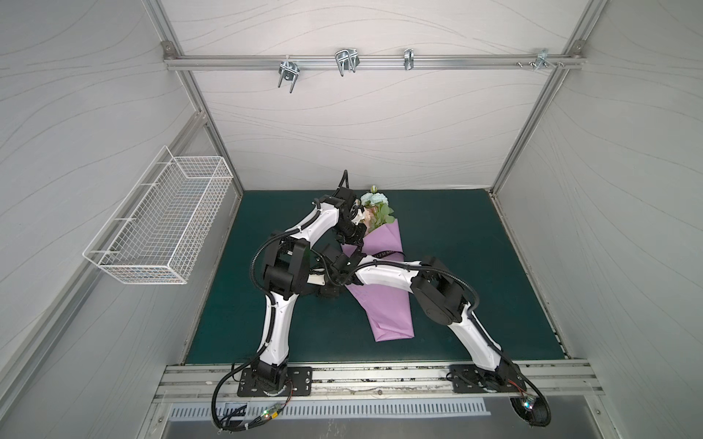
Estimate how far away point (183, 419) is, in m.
0.70
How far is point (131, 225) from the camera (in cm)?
62.5
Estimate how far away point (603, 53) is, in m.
0.74
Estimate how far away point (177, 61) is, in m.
0.79
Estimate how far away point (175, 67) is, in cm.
80.2
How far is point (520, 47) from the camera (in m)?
0.83
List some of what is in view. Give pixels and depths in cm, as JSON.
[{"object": "white wire basket", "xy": [171, 229], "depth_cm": 70.6}, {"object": "white vent grille strip", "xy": [289, 410], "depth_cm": 71.2}, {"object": "metal bracket clamp", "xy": [409, 62], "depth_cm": 80.1}, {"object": "aluminium crossbar rail", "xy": [173, 62], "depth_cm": 78.9}, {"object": "metal bolt clamp", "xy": [541, 57], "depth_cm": 78.3}]
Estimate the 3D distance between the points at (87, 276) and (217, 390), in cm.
39.6
